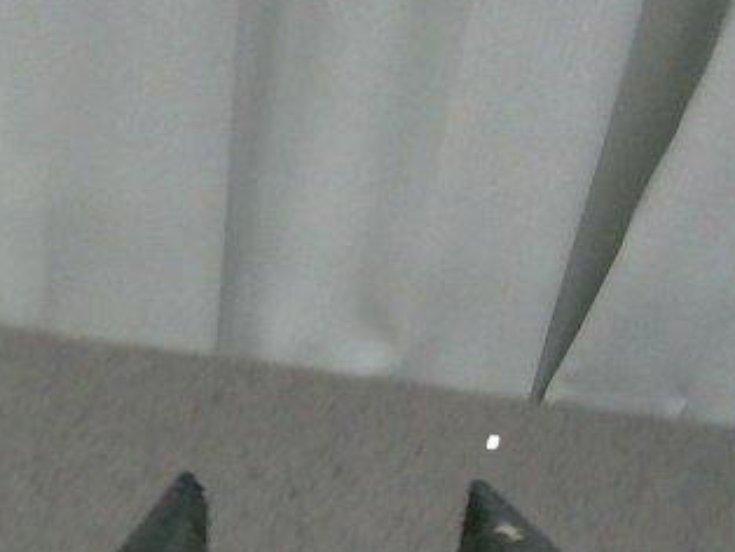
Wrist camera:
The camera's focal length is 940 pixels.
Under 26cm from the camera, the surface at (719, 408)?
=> nope
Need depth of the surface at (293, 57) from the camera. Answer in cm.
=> The depth is 46.9cm.
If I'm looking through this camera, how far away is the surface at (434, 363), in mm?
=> Close to 560mm.
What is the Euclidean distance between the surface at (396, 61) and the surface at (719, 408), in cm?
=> My estimate is 28.8cm.
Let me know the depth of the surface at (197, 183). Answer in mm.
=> The surface at (197, 183) sits about 490mm away.
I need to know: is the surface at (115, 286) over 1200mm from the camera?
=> nope
